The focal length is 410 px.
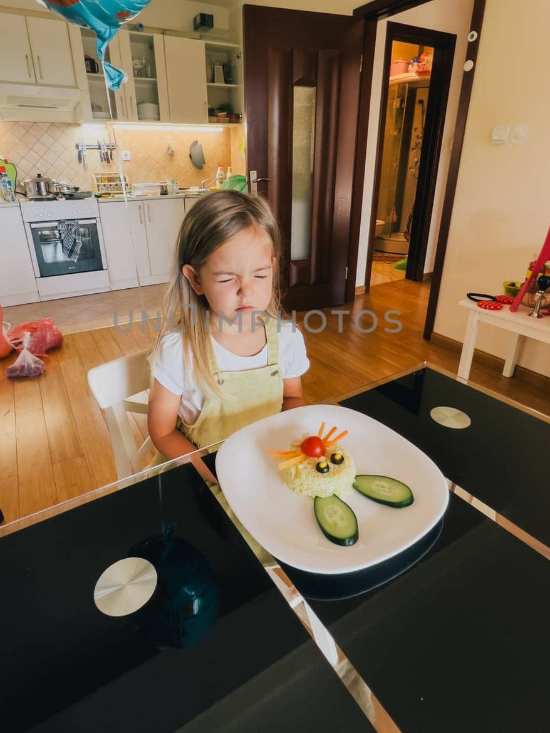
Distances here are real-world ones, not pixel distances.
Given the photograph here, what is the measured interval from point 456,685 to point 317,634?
15 cm

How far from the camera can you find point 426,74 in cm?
392

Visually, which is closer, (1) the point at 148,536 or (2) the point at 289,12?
(1) the point at 148,536

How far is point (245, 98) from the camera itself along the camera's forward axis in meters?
2.41

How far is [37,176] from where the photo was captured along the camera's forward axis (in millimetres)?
3412

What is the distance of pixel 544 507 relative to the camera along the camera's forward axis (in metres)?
0.70

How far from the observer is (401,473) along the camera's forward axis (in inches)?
27.4

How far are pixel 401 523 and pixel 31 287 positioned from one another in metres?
3.61

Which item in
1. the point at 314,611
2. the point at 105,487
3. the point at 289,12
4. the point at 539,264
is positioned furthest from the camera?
the point at 289,12

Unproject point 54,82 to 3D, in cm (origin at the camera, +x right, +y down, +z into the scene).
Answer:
(-184, -237, 303)

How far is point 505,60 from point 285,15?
1.34m

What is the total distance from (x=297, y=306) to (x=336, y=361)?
2.81 ft

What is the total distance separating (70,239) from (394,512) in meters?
3.51

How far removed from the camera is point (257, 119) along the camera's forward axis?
2518mm

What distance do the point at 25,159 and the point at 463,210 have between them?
11.8 ft

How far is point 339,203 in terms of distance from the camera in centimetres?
298

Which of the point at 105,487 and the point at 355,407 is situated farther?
the point at 355,407

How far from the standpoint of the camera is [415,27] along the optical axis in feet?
9.32

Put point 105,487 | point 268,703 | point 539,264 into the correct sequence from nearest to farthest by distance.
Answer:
point 268,703 < point 105,487 < point 539,264

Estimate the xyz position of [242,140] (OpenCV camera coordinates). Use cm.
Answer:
(-36, -244, 408)

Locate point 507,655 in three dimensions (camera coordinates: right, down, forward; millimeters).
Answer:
(249, 307, 499)

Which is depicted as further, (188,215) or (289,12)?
(289,12)

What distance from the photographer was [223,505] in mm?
690
